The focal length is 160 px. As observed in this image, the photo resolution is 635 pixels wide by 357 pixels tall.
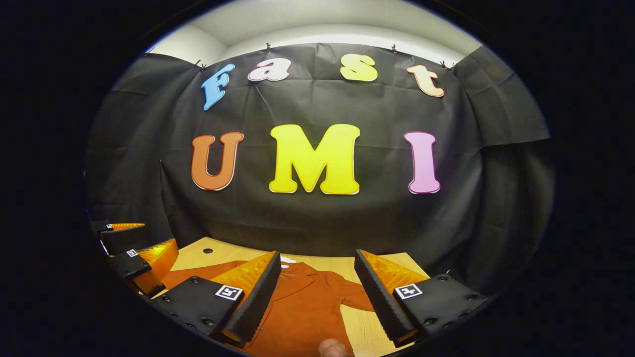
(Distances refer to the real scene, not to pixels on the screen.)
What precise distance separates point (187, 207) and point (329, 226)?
2.667 ft

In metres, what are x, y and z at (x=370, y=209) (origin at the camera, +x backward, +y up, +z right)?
(-0.625, -0.129, 0.217)

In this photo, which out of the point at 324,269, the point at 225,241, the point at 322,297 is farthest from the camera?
the point at 225,241

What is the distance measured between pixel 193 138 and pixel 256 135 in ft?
1.316

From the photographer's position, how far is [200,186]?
63.7cm

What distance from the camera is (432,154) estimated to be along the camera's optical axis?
59.8 cm

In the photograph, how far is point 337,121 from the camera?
24.84 inches

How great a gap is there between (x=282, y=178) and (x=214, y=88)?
29.79 inches

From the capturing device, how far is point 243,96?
24.69 inches

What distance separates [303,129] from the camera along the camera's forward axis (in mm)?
639

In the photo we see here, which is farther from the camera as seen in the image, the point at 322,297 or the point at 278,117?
the point at 278,117

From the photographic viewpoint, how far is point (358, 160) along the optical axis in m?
0.624

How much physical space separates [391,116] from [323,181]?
45.8 cm

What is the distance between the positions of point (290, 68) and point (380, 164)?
73.1 centimetres

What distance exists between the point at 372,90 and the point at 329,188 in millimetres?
577

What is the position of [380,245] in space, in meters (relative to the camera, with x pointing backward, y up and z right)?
(-0.652, -0.332, 0.289)

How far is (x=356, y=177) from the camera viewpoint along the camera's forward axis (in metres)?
0.626

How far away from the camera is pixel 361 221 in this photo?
636mm

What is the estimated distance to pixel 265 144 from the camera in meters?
0.645

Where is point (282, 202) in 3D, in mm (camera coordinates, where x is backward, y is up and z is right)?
(-635, -93, -149)

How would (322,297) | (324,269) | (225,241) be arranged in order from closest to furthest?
(322,297)
(324,269)
(225,241)

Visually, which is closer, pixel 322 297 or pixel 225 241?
pixel 322 297
